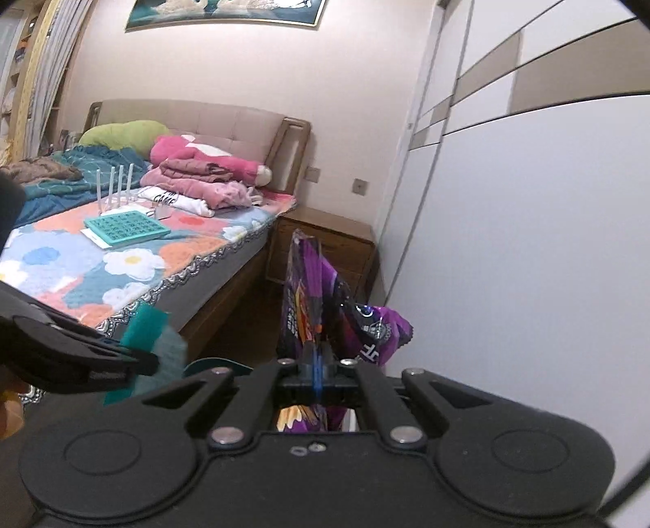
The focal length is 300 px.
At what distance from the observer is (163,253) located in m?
0.67

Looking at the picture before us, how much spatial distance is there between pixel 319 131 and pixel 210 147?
1.982ft

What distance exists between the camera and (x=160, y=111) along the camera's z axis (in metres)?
1.48

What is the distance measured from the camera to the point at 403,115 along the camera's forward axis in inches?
58.94

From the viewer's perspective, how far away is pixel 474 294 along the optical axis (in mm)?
386

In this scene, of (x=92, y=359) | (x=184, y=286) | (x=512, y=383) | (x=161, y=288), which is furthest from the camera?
(x=184, y=286)

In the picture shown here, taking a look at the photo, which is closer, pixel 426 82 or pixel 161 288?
pixel 161 288

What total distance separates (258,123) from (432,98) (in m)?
0.91

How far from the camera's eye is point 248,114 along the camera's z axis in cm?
148.3

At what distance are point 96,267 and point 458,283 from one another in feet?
2.30

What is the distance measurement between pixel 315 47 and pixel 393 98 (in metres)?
0.53

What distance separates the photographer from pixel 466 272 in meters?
0.43

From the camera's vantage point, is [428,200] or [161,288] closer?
[161,288]

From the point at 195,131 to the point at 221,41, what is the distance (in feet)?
2.06

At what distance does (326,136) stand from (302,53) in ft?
1.78

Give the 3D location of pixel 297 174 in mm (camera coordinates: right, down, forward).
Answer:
(-148, -483, 1575)

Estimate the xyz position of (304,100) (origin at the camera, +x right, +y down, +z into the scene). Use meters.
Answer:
(-0.108, -0.915, 1.515)

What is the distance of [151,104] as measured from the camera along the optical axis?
147.8 centimetres

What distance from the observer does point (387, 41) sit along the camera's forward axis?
4.471ft

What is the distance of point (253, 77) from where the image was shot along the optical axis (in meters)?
1.48

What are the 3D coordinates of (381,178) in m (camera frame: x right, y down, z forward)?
(0.317, -0.476, 1.624)

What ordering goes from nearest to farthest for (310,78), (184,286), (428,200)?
(184,286), (428,200), (310,78)
